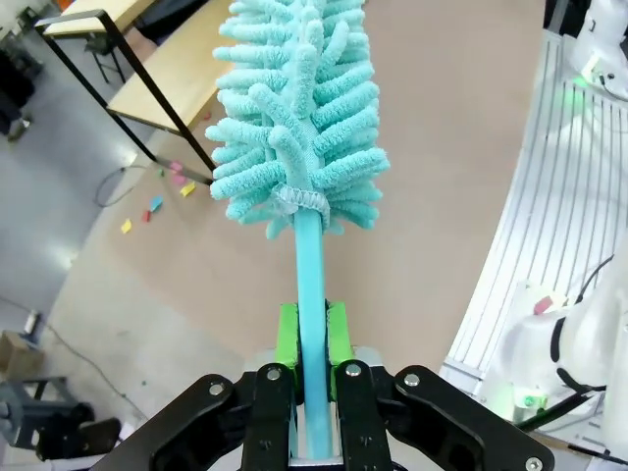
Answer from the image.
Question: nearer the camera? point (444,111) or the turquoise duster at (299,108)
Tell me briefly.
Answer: Pretty sure it's the turquoise duster at (299,108).

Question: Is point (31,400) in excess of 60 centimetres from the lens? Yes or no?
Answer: Yes.

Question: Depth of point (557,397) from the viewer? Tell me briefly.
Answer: Somewhere near 38.8 centimetres.

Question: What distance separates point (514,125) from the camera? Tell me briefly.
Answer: Roughly 52.8 centimetres.

